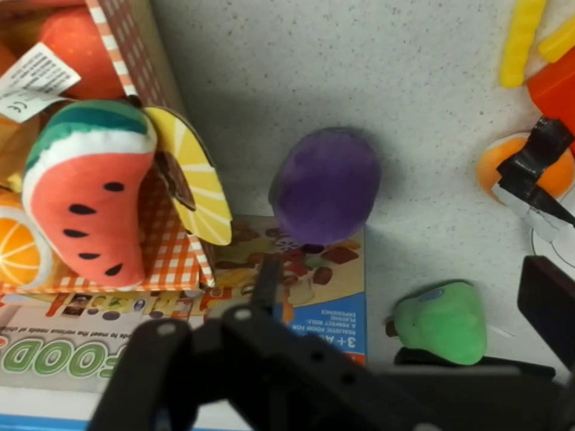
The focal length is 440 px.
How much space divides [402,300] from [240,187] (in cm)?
19.1

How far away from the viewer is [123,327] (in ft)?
0.930

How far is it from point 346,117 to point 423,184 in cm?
8.1

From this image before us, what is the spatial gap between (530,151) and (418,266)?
0.155m

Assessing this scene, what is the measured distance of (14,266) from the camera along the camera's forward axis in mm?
260

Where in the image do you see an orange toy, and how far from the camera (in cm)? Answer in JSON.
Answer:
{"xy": [492, 164], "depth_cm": 27.5}

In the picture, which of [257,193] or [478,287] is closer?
[257,193]

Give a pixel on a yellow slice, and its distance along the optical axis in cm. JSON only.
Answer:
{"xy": [197, 180], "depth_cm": 20.4}

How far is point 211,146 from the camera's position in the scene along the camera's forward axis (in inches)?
12.94

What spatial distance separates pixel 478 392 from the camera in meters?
0.088

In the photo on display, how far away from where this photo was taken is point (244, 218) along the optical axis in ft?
1.209

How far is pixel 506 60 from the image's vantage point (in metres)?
0.254

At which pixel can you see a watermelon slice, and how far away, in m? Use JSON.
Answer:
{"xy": [92, 197], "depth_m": 0.203}

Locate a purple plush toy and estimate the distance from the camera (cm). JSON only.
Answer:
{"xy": [328, 185], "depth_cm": 27.2}

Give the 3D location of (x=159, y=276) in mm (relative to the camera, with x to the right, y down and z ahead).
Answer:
(-82, 39, 286)

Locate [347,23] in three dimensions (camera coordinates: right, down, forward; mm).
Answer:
(35, -114, 258)

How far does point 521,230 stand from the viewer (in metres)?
0.345

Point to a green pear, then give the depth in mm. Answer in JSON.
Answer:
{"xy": [442, 324], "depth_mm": 358}

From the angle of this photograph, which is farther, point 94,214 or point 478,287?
point 478,287

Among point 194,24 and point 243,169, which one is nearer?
point 194,24

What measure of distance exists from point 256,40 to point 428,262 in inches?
9.20

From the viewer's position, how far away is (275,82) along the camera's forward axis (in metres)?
0.289

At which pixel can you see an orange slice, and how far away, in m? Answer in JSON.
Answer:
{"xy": [12, 251], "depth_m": 0.258}
